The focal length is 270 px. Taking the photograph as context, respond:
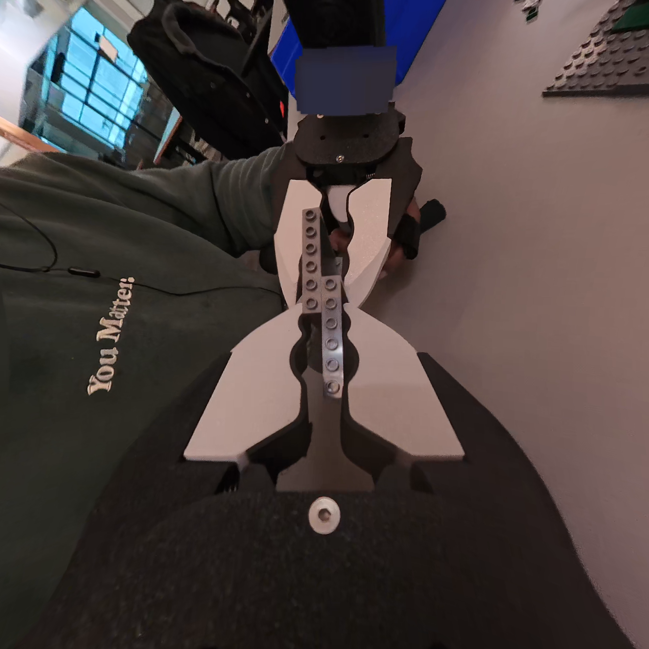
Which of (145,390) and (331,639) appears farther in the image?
(145,390)

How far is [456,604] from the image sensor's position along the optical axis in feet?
0.131

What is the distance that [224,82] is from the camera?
3.307 ft

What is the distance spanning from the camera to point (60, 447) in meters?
0.197

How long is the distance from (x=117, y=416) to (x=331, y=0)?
296mm

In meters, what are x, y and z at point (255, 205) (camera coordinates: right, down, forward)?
(-0.091, -0.156, 0.357)

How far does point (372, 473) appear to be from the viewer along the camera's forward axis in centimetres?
7.4

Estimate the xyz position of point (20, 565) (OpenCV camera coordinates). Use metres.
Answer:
(-0.189, 0.150, 0.169)

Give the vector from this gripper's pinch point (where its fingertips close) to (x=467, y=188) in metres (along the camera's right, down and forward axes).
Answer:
(0.124, -0.109, 0.091)

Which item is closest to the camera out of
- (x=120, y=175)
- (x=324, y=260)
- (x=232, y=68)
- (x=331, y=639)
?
(x=331, y=639)

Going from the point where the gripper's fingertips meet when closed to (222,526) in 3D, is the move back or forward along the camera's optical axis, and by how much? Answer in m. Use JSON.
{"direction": "back", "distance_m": 0.096}

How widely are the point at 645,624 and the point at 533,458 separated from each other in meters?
0.066

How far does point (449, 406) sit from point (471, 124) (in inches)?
11.57

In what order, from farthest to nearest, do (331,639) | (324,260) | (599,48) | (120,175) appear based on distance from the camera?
(120,175) → (599,48) → (324,260) → (331,639)

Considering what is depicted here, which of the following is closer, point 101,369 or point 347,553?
point 347,553

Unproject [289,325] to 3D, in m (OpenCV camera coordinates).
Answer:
(-0.014, 0.000, 0.109)

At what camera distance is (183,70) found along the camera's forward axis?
96.8cm

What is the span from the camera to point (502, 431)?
0.069 metres

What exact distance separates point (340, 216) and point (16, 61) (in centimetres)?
633.0

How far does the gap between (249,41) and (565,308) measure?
4407 mm

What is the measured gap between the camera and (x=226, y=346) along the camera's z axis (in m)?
0.283

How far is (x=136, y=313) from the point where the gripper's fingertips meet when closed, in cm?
20.9

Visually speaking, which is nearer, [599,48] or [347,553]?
[347,553]

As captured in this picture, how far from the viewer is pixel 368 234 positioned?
0.169 metres

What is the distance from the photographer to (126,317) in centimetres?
24.8

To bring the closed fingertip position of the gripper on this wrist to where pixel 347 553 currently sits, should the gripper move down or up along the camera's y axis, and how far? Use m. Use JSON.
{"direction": "down", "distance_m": 0.046}

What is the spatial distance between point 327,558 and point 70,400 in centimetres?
25.6
